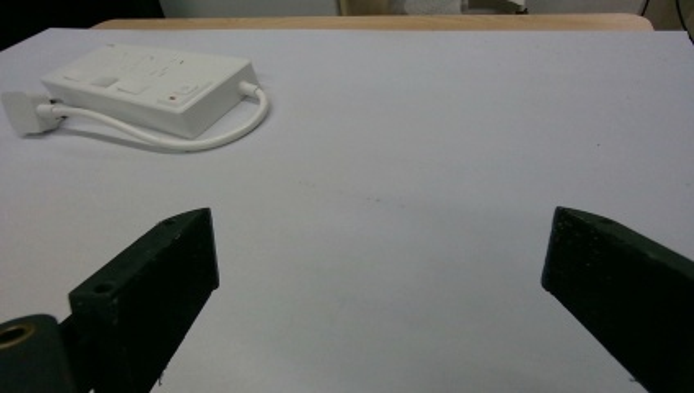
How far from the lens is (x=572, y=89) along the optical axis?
9.96 inches

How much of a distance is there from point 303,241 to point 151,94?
0.652 feet

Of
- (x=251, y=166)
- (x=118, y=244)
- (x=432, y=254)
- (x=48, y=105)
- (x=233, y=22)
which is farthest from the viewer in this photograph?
(x=233, y=22)

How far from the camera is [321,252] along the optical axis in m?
0.184

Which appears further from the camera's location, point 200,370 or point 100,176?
point 100,176

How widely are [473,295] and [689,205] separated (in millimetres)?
119

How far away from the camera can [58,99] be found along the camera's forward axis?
35.8 centimetres

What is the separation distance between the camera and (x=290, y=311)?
16.4 cm

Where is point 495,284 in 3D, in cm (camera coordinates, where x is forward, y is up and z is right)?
(15.9, -4.0, 6.7)

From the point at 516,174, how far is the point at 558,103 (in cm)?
8.1

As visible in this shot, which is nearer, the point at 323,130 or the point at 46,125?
the point at 323,130

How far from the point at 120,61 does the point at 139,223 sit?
0.740ft

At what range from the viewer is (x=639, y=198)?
0.588 feet

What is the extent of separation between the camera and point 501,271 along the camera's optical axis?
0.163m

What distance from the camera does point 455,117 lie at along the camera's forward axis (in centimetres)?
24.9

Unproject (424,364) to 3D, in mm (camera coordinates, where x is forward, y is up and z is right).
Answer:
(140, -66, 31)

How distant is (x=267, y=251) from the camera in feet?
0.623

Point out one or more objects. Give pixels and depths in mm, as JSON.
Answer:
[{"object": "strip", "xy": [148, 87], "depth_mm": 298}]
